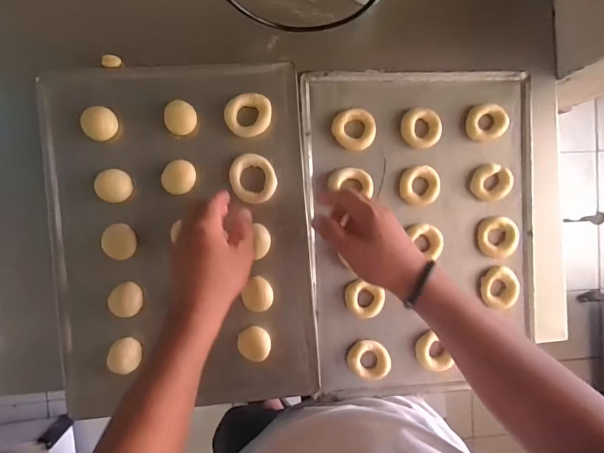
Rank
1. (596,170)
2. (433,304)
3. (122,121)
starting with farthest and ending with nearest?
(596,170) → (122,121) → (433,304)

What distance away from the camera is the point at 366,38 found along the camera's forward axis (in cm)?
63.6

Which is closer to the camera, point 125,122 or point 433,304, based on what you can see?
point 433,304

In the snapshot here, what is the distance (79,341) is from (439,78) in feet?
1.95

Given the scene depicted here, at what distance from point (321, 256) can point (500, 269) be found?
0.25 metres

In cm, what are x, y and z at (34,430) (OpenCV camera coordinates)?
(-75.9, 57.9, 113.1)

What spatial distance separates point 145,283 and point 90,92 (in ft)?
0.82

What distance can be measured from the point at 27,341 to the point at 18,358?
0.089 ft

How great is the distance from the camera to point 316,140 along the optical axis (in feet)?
1.82

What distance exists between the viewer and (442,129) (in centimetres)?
55.6

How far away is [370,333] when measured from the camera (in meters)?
0.56

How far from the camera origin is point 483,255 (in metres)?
0.57

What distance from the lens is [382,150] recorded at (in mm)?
559

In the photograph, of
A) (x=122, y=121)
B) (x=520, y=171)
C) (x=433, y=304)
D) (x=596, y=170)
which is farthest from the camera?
(x=596, y=170)

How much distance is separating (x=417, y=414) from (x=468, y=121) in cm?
39.9

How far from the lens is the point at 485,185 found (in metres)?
0.56

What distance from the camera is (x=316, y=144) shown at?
0.56 m

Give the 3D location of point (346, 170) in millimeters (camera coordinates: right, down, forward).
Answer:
(62, -78, 552)

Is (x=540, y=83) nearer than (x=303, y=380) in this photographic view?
No

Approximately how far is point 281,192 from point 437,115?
0.24 metres

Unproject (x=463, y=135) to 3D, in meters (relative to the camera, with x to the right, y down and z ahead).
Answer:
(0.231, -0.130, 0.568)

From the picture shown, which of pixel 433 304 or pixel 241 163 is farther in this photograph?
pixel 241 163

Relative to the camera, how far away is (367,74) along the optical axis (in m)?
0.55
